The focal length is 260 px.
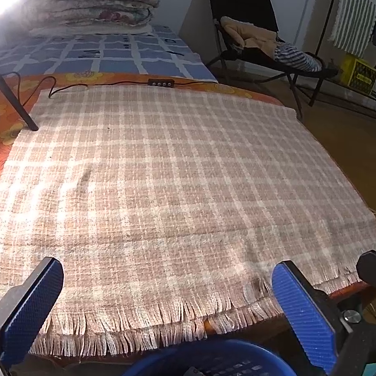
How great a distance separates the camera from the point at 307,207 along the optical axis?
39.4 cm

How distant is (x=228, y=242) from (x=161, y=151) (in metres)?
0.19

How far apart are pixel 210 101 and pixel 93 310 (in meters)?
0.52

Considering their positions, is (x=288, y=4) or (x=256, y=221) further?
(x=288, y=4)

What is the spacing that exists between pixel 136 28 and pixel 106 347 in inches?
56.59

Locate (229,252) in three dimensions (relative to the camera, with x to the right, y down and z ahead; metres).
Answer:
(0.051, 0.078, 0.303)

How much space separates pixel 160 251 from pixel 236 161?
22.6 cm

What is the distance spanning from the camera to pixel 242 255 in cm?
29.7

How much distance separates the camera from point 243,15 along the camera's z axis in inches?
57.06

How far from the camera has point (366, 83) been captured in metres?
1.76

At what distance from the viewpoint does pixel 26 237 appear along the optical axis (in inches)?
9.72

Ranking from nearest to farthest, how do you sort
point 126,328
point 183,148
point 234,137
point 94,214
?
point 126,328, point 94,214, point 183,148, point 234,137

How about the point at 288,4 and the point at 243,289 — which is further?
the point at 288,4

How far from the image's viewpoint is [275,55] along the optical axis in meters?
1.09

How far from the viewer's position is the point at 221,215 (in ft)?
1.11

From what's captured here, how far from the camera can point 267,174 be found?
0.43m

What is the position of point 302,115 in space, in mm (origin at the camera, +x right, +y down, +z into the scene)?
(719, -446, 1449)
